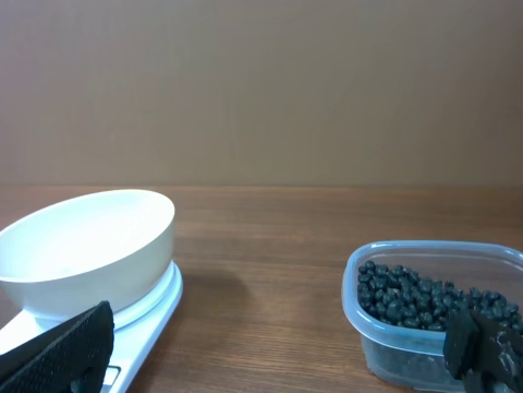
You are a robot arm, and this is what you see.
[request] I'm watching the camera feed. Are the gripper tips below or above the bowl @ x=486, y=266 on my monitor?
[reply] below
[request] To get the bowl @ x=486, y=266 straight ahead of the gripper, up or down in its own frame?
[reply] down
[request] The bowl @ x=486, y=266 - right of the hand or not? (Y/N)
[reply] Y
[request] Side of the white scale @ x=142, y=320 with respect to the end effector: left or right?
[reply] left
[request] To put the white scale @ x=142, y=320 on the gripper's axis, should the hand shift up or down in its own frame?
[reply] down
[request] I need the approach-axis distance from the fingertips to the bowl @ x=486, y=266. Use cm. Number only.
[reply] 18.6
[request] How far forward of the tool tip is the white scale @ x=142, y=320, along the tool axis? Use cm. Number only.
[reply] 17.5
